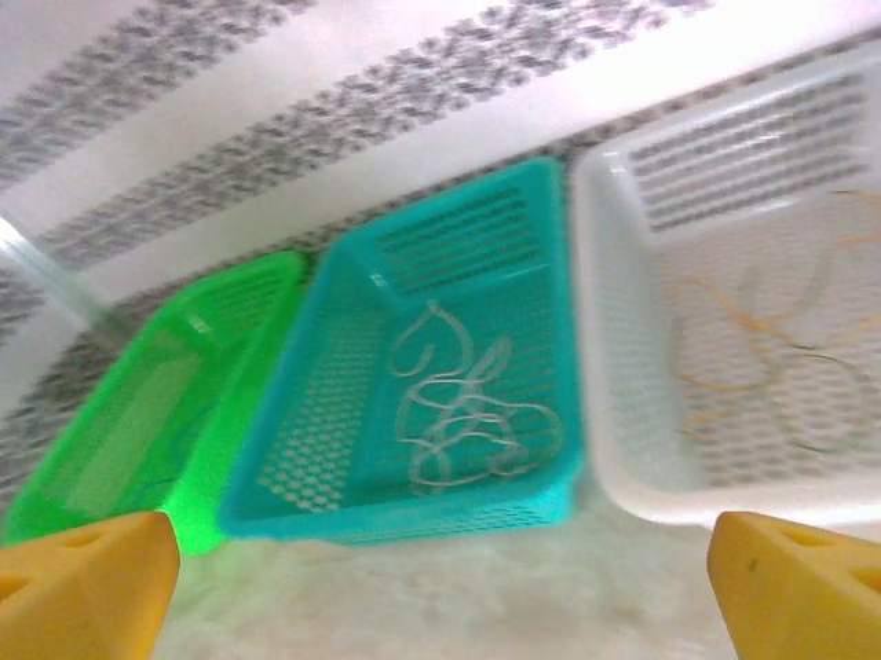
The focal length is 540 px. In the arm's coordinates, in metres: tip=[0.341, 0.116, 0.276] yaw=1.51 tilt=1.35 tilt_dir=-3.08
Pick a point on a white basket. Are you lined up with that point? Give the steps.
White basket: pixel (613, 332)
Where the gripper would land if it went straight down: below the picture
Offset right in the picture ~ 0.036 m
Offset up in the picture ~ 0.217 m
Picture right, in the arm's axes = (cos(yaw), sin(yaw)) = (cos(1.51), sin(1.51)) = (0.061, 0.998)
Picture up, in the arm's axes = (-sin(yaw), cos(yaw)) = (-0.998, 0.061)
Move = offset right * picture right + offset up * picture up = 0.036 * (0.061, 0.998) + 0.217 * (-0.998, 0.061) = (-0.214, 0.049) m
New position = tip + move = (0.341, 0.116) + (-0.214, 0.049) = (0.127, 0.165) m
Length of the move = sqrt((-0.214)**2 + 0.049**2) = 0.220 m
Lined up (within 0.02 m)? 0.220 >= 0.02, so no
